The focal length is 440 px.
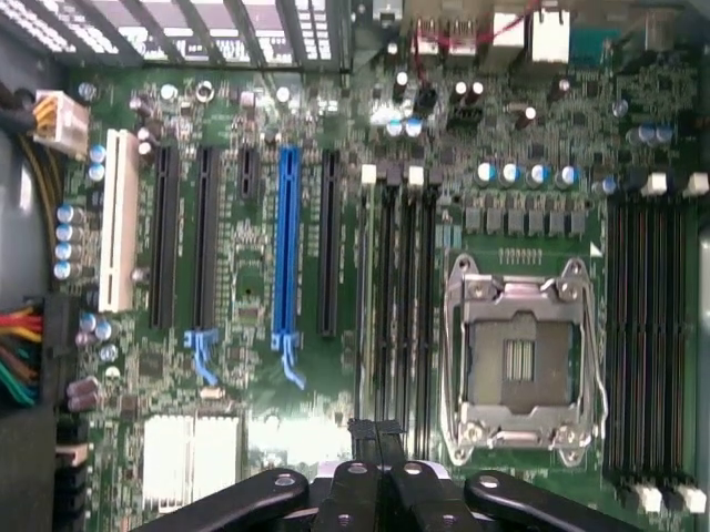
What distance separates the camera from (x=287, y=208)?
21.8cm

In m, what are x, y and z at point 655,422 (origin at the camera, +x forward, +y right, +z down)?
(0.217, 0.151, 0.076)

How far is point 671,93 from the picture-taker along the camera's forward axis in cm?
22.5

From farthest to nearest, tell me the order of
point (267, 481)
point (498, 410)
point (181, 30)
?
point (498, 410)
point (181, 30)
point (267, 481)

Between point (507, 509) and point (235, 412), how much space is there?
0.156m

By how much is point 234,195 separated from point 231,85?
0.188 ft

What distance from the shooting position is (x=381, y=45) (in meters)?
0.221

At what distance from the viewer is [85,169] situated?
0.728 feet

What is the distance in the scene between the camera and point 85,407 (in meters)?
0.215

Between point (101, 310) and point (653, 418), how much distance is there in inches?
11.11

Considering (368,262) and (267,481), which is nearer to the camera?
(267,481)

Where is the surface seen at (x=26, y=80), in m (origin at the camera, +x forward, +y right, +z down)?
(0.205, -0.156, -0.091)

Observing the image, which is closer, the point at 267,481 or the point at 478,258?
the point at 267,481

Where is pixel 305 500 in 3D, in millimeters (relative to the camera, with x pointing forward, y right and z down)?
(99, -11, 52)

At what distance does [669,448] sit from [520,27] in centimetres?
21.7

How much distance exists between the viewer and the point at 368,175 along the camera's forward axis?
0.204m

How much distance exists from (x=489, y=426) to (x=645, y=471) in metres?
0.080

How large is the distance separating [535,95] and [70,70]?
241 mm

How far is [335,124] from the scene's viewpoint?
22.4cm

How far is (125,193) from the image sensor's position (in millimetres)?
212

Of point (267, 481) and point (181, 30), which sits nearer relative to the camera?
point (267, 481)

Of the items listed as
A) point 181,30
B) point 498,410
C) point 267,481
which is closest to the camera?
point 267,481

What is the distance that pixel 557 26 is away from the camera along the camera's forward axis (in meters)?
0.195
